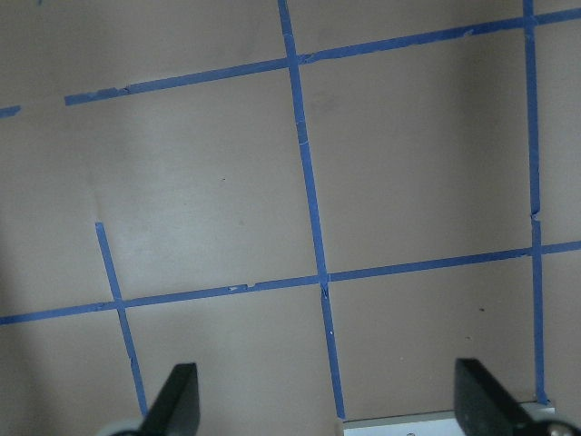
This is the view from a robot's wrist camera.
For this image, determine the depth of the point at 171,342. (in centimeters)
52.1 cm
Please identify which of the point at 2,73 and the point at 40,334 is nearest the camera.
the point at 2,73
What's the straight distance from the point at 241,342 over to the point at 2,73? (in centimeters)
40.6 cm
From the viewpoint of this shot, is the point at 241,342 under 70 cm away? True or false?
true
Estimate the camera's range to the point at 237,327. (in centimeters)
51.2 cm
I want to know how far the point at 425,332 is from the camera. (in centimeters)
50.1 cm
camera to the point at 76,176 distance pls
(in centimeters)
47.9 cm
